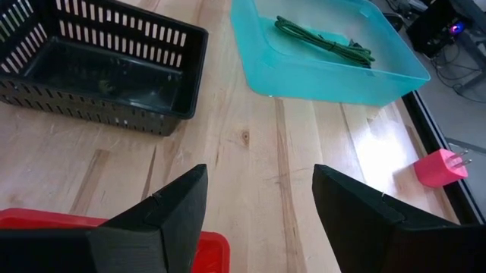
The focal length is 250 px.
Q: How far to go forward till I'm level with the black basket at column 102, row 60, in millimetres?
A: Roughly 160 mm.
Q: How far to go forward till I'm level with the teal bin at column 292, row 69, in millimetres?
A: Roughly 177 mm.
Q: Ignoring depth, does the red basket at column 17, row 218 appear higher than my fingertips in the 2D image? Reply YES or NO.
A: NO.
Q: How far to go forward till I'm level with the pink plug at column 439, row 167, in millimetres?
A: Roughly 166 mm.
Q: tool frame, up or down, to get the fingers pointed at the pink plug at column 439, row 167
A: Down.
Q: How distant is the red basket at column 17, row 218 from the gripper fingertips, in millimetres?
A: Roughly 117 mm.
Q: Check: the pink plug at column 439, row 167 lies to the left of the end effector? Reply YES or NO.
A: NO.
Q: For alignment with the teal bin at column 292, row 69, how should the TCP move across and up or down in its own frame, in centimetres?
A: Right by 4.4 cm, up by 2.9 cm.
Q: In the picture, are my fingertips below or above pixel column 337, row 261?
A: Above.
